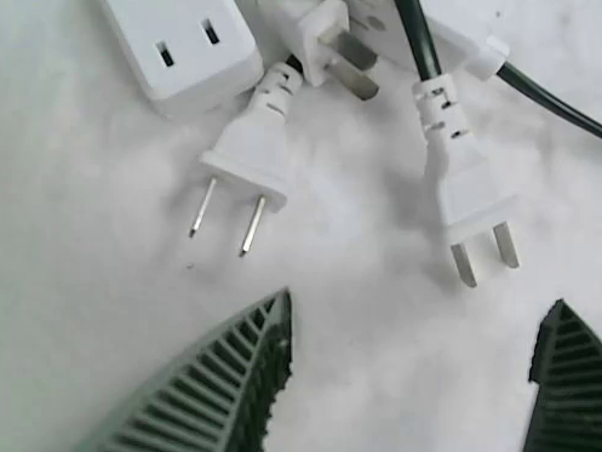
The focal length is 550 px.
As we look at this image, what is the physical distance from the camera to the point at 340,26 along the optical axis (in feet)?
0.457

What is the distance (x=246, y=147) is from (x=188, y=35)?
0.103 ft

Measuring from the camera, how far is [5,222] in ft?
0.469

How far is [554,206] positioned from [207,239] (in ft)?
0.300

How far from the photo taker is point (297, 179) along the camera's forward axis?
0.146 metres

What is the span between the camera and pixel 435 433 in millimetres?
135

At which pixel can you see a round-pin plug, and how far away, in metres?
(247,149), 0.140 metres

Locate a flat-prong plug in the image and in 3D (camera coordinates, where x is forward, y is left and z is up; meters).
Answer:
(468,198), at (0.131, -0.041, 0.007)

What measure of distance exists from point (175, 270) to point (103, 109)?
0.049 m

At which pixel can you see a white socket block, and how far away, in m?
[171,4], 0.139 m

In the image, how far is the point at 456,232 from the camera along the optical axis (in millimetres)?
130

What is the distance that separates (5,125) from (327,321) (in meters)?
0.098

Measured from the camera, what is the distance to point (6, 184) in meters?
0.144

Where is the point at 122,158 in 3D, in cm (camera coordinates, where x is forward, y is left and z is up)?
(14.9, 4.8, 1.8)

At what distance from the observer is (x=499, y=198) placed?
13.1 cm

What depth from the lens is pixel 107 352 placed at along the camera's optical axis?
0.139 m

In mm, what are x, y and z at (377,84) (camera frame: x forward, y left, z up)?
(150, -21, 39)
